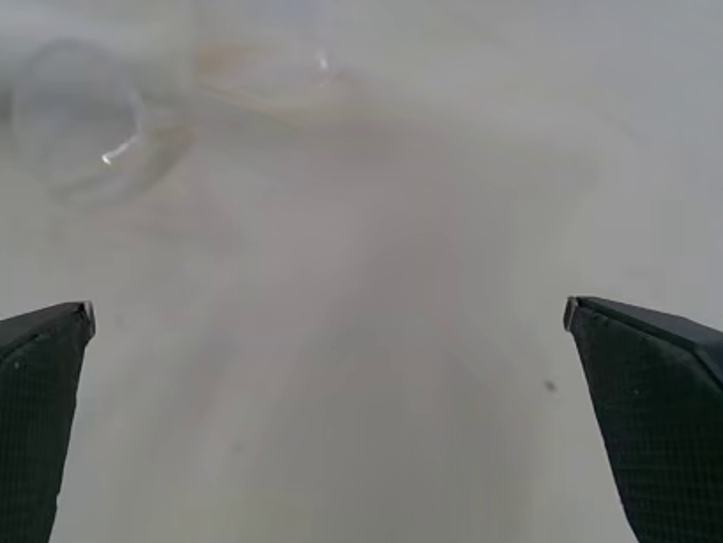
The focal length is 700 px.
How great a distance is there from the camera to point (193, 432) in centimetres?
20.4

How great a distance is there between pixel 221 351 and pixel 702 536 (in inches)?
7.01

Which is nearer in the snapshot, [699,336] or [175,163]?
[699,336]

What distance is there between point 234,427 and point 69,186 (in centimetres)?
15.3

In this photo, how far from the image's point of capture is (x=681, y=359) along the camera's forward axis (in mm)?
79

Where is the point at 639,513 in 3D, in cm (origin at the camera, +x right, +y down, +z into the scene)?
(3.3, 2.9, 8.6)

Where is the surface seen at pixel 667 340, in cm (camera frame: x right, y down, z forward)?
(3.5, 0.8, 8.3)

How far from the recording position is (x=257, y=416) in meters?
0.212

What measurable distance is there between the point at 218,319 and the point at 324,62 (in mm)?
236

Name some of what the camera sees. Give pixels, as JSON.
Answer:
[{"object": "funnel", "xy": [83, 135]}]

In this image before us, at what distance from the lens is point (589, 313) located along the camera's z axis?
0.103 meters

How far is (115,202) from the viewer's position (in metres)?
0.294

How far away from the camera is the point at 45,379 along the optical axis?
81 mm

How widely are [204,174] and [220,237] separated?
1.96 inches

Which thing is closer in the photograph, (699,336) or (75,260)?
(699,336)

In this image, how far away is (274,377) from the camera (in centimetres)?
22.5

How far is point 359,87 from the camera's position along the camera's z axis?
16.16 inches

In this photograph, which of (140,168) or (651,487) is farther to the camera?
(140,168)
